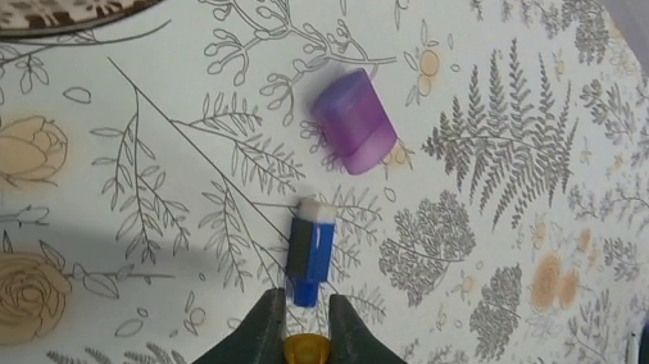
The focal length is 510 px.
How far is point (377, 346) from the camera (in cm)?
10.0
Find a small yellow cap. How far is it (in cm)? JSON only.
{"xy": [305, 358], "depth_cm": 12.0}
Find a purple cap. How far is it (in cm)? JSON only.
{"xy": [355, 121], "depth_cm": 18.2}
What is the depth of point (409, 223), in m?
0.236
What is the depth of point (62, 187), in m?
0.137
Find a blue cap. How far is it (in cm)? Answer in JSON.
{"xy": [312, 251], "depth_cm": 18.5}
